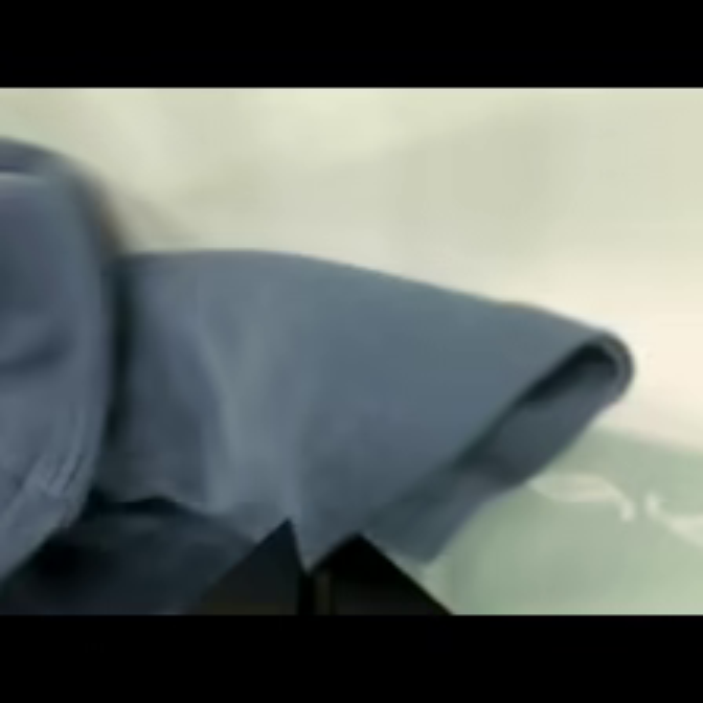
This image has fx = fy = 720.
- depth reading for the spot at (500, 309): 18.3cm
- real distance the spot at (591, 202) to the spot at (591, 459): 7.0cm
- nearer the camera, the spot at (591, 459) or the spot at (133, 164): The spot at (591, 459)
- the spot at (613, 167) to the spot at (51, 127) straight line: 18.2cm
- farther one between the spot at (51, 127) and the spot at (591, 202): The spot at (51, 127)
